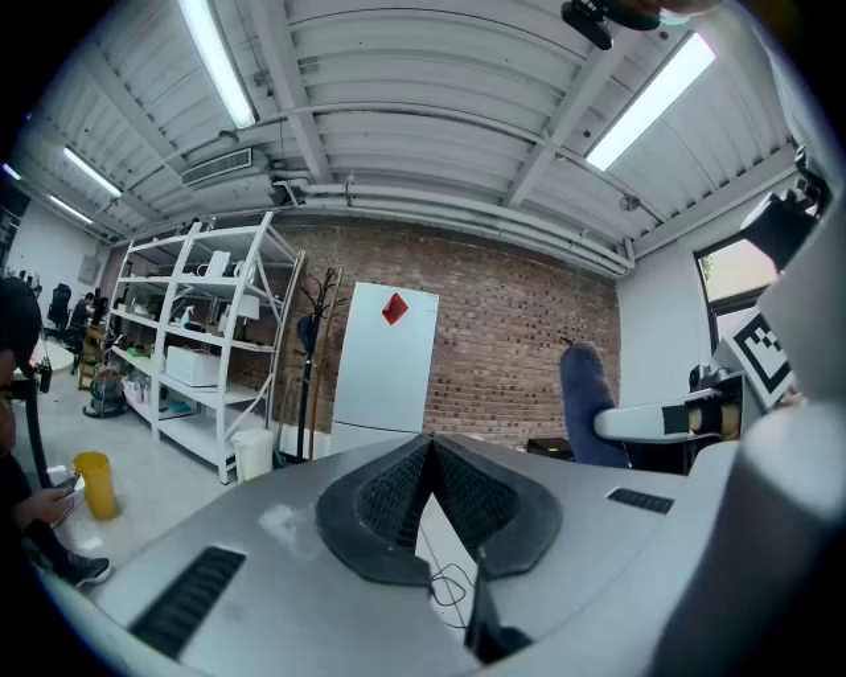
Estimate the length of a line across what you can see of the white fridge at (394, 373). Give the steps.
Physical size ≈ 51.9 cm
Opposite edges: (340, 366), (429, 379)
Size in pixels = sqrt((429 - 340)^2 + (379 - 366)^2) = 90 px
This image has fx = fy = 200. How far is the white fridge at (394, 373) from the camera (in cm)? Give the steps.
Distance from the camera = focal length * physical size / size in pixels = 200 * 51.9 / 90 = 115.3 cm
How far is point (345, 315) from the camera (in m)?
1.74
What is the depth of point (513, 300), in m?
1.93
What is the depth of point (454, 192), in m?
1.85
